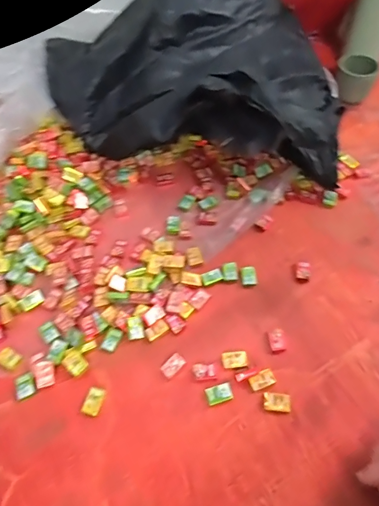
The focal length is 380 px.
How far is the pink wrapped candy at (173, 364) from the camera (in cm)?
41.9
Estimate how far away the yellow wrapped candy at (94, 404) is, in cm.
40.1
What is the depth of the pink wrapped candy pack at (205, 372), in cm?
41.3
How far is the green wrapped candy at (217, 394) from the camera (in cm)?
39.9
